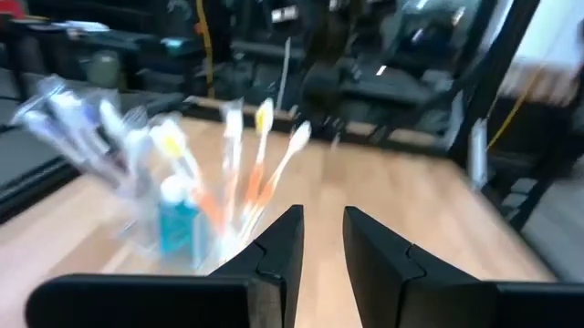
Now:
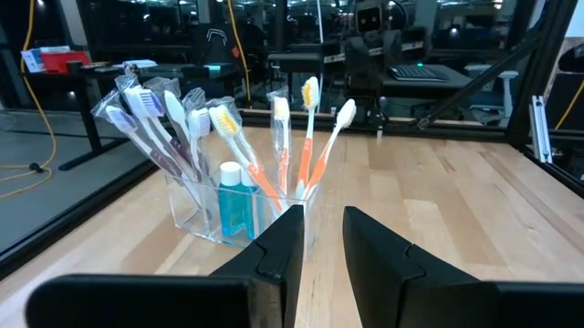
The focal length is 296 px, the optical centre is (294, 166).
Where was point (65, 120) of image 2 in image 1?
out of view
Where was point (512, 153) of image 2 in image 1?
[453, 171]
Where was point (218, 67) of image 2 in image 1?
[179, 43]
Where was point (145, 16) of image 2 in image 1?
out of view
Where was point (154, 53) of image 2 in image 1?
[107, 14]
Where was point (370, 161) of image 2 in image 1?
[322, 174]
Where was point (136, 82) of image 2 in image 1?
[67, 88]
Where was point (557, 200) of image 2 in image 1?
[483, 224]
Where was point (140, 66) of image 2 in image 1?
[87, 29]
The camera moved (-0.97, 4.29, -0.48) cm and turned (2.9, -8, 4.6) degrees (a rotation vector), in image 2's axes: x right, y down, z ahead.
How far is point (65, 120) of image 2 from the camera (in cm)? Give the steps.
Same point in image 1: out of view, so can't triangulate
Depth ~ 374.9 cm
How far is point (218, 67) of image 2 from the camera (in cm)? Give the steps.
Same point in image 1: (179, 43)
Lens distortion: small
With the camera's turn undone = (179, 43) rotated by (-2.9, 8, -4.6) degrees = (218, 73)
Shift in y = 73 - 67 = 6 px, too small to triangulate
Depth ~ 234.3 cm
